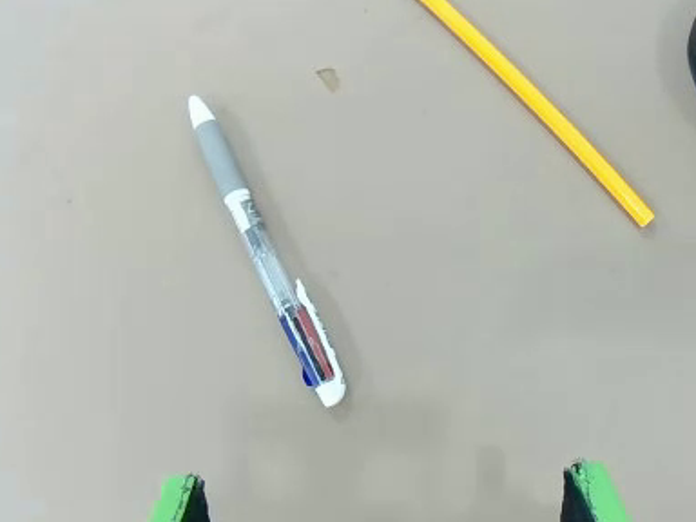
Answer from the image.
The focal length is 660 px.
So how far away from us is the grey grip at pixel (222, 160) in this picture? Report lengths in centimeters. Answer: 27.1 cm from the camera.
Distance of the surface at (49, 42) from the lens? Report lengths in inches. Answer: Roughly 12.1 in.
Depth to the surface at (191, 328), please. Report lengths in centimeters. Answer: The depth is 26.5 cm.
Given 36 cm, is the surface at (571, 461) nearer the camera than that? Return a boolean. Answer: True
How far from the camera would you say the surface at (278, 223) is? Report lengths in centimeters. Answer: About 26.7 cm from the camera.
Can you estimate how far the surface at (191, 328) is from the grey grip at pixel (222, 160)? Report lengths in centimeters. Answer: Looks like 7.1 cm.
